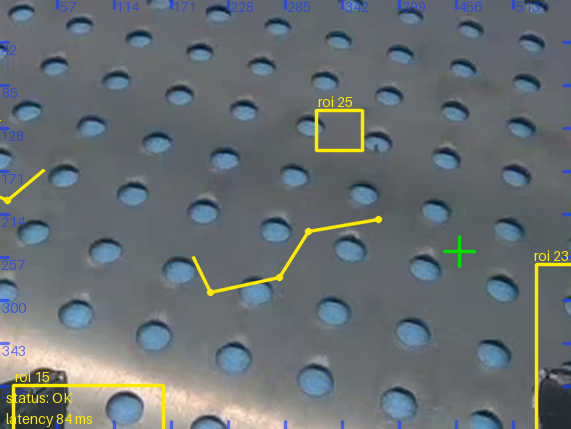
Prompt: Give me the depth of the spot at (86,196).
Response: About 16.7 centimeters

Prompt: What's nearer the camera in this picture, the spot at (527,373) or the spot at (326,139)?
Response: The spot at (527,373)

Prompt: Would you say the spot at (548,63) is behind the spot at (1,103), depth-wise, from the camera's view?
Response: Yes

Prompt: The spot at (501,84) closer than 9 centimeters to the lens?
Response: No

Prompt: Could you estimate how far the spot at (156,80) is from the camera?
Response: About 19.2 centimeters

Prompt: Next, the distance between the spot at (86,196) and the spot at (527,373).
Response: About 10.0 centimeters

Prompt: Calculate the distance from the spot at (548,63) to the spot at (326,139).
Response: About 6.8 centimeters

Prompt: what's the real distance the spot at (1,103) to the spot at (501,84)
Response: About 12.6 centimeters

